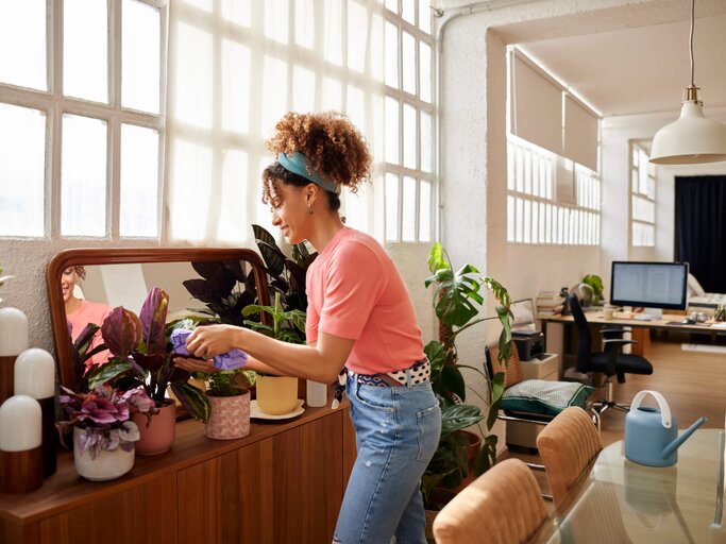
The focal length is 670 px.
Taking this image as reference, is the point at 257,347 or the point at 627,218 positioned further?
the point at 627,218

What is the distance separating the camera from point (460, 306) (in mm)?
3336

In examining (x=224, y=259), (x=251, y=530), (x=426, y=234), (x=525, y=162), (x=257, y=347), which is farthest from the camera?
(x=525, y=162)

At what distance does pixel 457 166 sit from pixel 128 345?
278 centimetres

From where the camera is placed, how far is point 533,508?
1.56 m

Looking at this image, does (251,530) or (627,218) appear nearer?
(251,530)

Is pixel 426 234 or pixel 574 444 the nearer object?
pixel 574 444

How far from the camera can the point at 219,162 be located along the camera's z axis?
2.43m

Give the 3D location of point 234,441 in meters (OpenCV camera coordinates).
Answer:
(-0.36, 0.48, 1.91)

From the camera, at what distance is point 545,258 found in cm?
636

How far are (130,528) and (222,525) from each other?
33cm

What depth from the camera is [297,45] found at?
111 inches

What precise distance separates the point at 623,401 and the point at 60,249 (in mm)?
5446

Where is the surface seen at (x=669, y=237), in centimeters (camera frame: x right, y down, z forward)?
(494, -56, 1085)

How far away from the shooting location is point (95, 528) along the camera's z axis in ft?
4.88

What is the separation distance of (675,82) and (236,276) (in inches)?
214

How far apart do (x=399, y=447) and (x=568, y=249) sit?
231 inches

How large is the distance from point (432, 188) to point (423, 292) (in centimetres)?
68

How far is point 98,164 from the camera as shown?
202 centimetres

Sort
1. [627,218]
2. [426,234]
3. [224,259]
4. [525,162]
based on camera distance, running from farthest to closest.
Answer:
[627,218] → [525,162] → [426,234] → [224,259]

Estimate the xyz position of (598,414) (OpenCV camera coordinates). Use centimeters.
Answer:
(177, 107, 505)

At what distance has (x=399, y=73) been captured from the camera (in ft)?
12.2

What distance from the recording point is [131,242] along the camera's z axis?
211 centimetres
